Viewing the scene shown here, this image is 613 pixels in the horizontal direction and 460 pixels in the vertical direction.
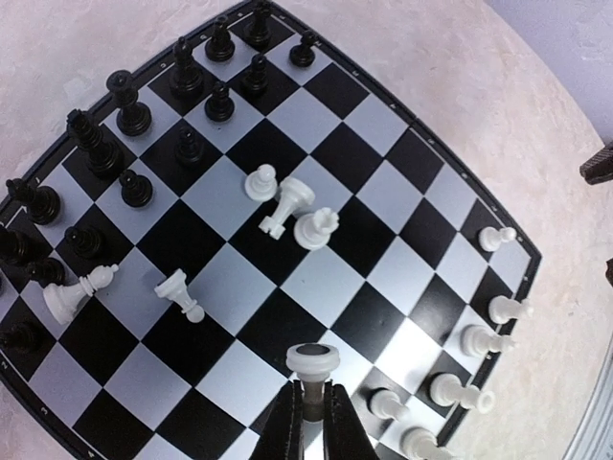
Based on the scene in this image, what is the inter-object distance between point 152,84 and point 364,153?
0.414 ft

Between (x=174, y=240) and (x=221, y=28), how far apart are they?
0.365ft

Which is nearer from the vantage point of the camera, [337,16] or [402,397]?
[402,397]

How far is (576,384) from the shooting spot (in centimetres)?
22.2

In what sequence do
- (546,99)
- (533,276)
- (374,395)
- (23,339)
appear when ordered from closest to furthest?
(23,339) → (374,395) → (533,276) → (546,99)

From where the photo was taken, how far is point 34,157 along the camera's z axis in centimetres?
15.2

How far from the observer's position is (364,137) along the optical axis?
0.19m

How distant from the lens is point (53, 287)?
11.6 cm

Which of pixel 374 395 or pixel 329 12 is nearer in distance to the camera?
pixel 374 395

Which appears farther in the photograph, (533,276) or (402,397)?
(533,276)

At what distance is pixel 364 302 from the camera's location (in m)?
0.17

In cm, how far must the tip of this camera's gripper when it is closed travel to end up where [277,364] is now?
6.0

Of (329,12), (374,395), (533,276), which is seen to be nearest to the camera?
(374,395)

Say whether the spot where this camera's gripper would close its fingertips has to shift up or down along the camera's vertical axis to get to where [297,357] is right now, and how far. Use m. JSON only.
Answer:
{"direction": "up", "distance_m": 0.017}

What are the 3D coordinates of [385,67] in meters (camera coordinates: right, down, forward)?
(0.058, -0.121, 0.227)

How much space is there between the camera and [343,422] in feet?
0.23

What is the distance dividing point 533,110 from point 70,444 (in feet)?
1.45

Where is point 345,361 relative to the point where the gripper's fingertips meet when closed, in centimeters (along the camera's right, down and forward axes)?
(1.7, 1.5, 6.6)

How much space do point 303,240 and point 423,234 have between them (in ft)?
0.24

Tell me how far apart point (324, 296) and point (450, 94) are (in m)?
0.19

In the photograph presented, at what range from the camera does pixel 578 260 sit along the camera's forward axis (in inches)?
9.78

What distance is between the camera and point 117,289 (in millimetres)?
139

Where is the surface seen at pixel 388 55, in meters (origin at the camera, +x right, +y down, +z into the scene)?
(0.062, -0.135, 0.231)

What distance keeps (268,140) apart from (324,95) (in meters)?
0.05

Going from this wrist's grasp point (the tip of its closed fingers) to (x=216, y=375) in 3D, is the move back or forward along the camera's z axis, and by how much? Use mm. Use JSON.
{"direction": "forward", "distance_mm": 49}

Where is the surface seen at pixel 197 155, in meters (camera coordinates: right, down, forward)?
(-0.053, -0.036, 0.156)

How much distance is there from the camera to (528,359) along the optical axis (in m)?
0.21
